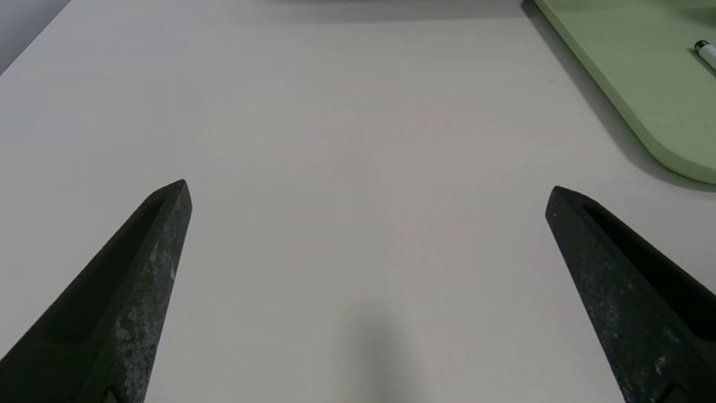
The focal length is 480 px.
Prompt: What's the depth to pixel column 323, row 125? Measure in centimeters.
Response: Roughly 29.8 cm

Prompt: How far away does pixel column 510, row 69 sit from the point where this was shot? Measure in centimeters.
Response: Roughly 34.8 cm

Prompt: What's the depth of pixel column 126, row 360 in this frame? Measure in centimeters.
Response: Roughly 7.9 cm

Prompt: Tell me how far it is between pixel column 126, row 360 and pixel column 510, row 69. Measure in centimeters.
Response: Roughly 32.9 cm

Prompt: From where this photo was taken, how far away is pixel column 247, row 224? Measure in centimeters.
Response: Roughly 23.6 cm

